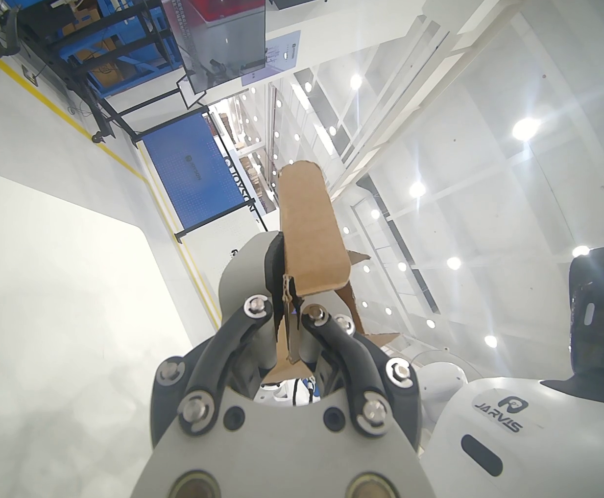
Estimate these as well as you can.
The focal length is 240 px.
Say which is nearer to the lens: pixel (x=358, y=211) or pixel (x=445, y=43).
Answer:
Pixel (x=445, y=43)
Say which is nearer to the lens: pixel (x=537, y=123) or pixel (x=427, y=104).
Answer:
Pixel (x=537, y=123)
Say which is nearer to the lens: pixel (x=336, y=9) or pixel (x=299, y=147).
Answer:
Pixel (x=336, y=9)
What's the distance to pixel (x=183, y=165) from the camera position? Roughly is fine. Write numbers in words.
Answer:
Three hundred twelve centimetres
Using depth, how far is pixel (x=336, y=9) from pixel (x=358, y=211)? Roughly is fine. Write numbers in words.
Answer:
Four hundred thirty-five centimetres
How far would I have to move to get from pixel (x=537, y=123) to pixel (x=427, y=104) in a straight line? Roughly is fine. Write numbers in words.
Answer:
One hundred forty-nine centimetres
